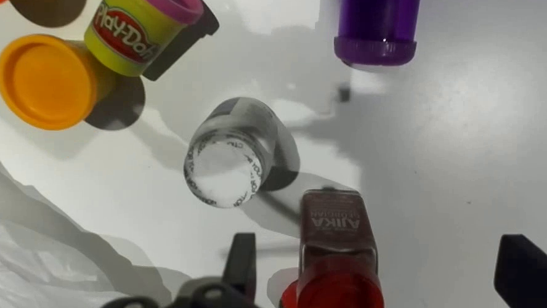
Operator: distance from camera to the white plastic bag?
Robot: about 31.2 cm
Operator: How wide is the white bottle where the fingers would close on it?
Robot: about 4.3 cm
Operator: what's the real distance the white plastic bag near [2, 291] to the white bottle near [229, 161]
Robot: about 21.0 cm
